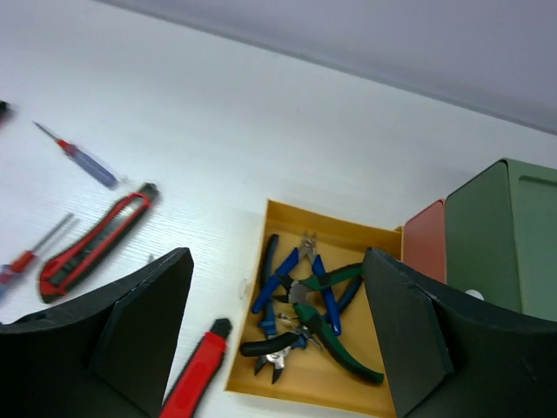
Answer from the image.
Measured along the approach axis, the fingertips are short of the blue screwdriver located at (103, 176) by 201mm.
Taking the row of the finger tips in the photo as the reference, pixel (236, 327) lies below it.
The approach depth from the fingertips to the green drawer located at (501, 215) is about 54mm.
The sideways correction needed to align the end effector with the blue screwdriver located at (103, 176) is 200mm to the left.
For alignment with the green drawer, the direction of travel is right.
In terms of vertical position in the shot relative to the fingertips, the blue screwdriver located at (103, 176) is further up.
